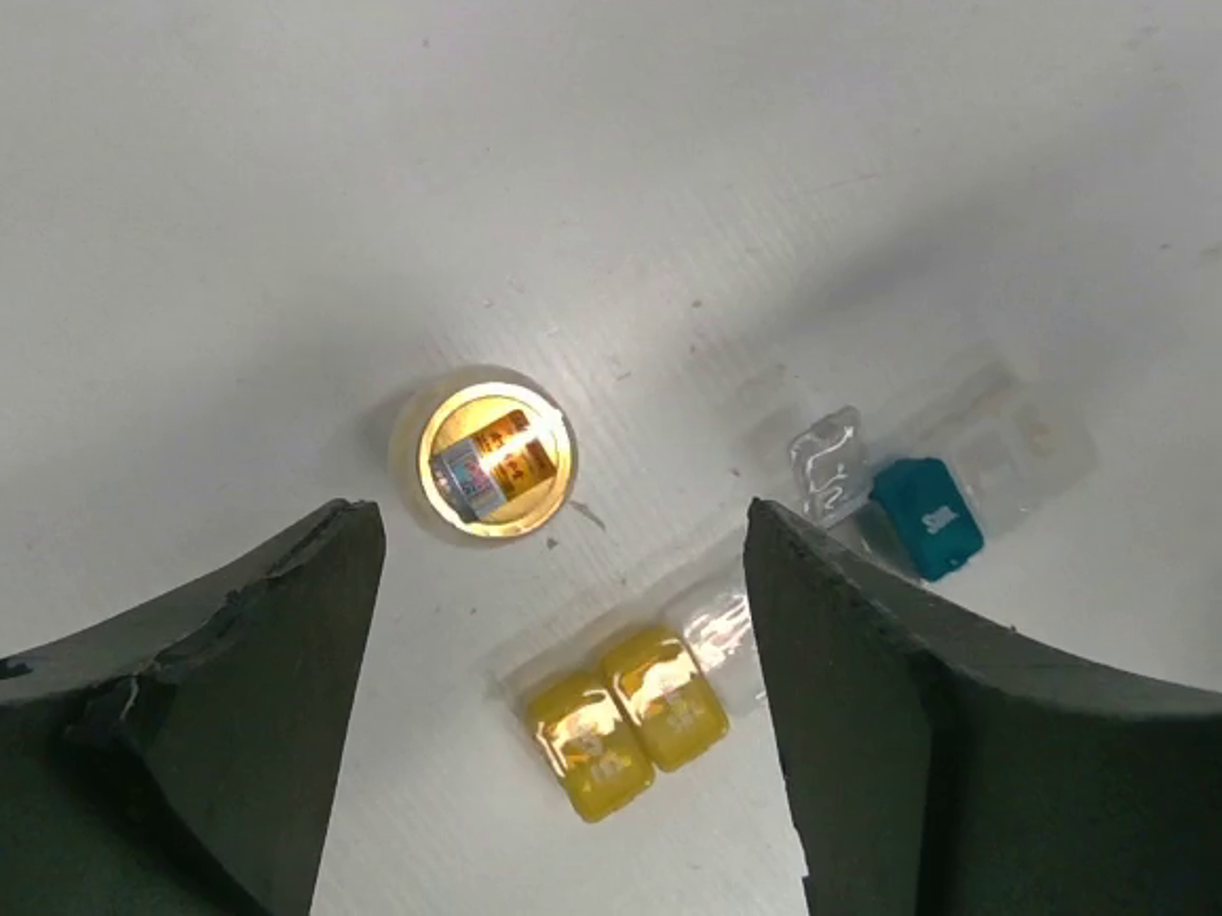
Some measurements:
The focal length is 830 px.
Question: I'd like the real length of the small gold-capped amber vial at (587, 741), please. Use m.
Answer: around 0.045 meters

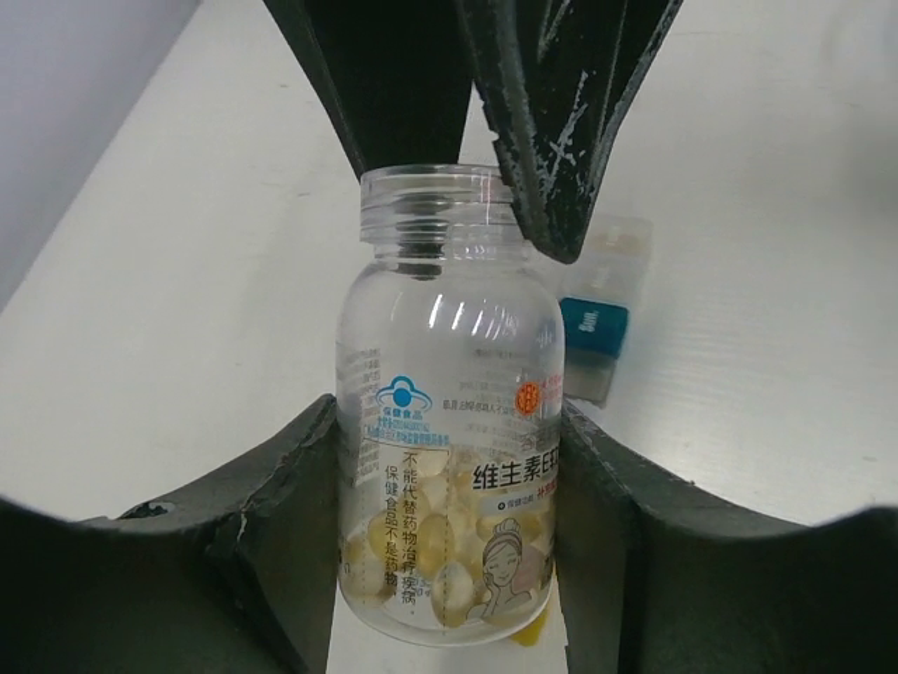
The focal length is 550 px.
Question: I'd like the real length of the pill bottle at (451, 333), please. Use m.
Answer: around 0.093 meters

